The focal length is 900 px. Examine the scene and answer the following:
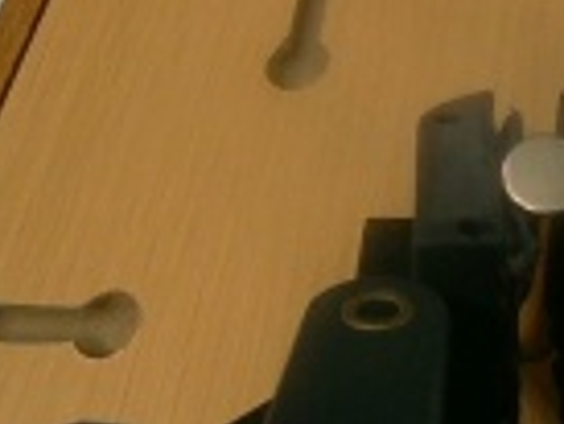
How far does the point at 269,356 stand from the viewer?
98 millimetres

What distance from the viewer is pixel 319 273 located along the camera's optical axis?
0.330 feet

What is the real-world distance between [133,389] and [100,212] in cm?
2.9

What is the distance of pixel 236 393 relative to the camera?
9.7 centimetres

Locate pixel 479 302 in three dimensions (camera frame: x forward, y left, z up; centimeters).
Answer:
(7.6, -1.7, -0.8)

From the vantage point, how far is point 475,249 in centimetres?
7.4

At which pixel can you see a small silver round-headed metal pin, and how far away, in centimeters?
[545, 179], 8.2 centimeters

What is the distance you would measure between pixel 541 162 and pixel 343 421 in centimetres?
3.5

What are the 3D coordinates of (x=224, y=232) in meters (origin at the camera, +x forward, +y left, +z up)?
(0.111, 0.006, -0.002)

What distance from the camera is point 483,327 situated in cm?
7.7

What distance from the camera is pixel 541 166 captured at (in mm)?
83

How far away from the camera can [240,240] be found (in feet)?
0.356

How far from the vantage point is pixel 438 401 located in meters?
0.062
